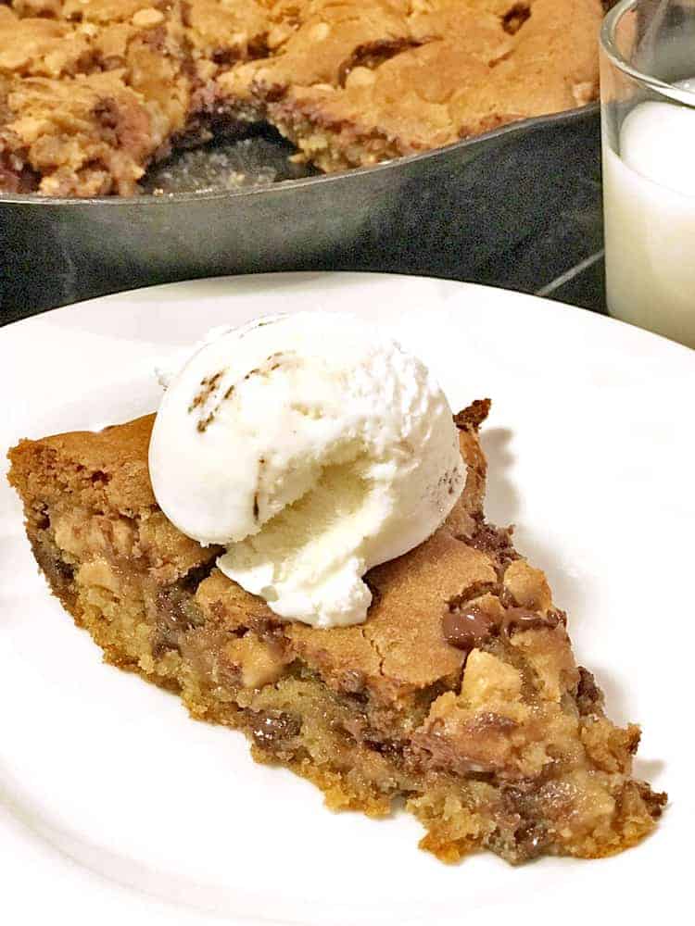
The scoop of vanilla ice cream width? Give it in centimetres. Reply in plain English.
5.6 centimetres
